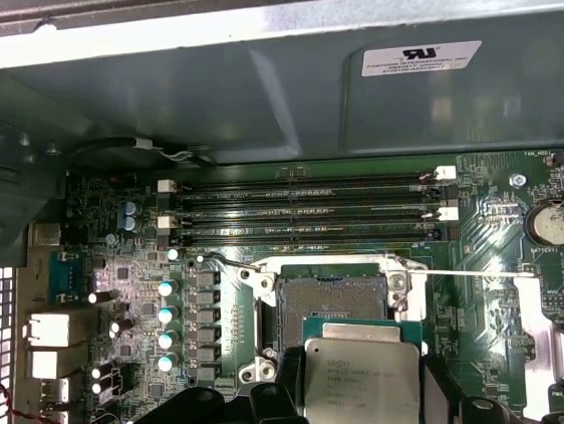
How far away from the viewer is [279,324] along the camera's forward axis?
0.22m

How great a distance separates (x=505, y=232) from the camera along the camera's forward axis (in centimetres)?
21.3

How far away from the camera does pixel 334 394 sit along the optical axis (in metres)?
0.15

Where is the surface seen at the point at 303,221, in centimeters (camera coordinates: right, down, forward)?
(1.2, 0.5, 22.8)

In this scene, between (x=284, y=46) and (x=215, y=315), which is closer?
(x=284, y=46)

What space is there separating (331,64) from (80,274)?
0.21 m

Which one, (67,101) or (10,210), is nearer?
(67,101)

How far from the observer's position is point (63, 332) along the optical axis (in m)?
0.21

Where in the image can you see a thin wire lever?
[514, 272]

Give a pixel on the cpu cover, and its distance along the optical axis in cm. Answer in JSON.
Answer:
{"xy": [543, 341], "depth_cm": 16.1}

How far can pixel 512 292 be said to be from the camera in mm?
210

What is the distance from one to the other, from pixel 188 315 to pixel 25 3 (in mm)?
180

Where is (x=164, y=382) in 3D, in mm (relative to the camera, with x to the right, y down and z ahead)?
(-70, 101, 231)

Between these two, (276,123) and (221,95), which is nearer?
(221,95)

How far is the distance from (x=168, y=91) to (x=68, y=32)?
0.05 metres

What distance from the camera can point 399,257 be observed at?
0.22 m

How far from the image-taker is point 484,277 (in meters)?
0.21

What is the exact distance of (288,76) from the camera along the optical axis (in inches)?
4.93

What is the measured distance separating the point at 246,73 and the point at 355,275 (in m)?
0.14
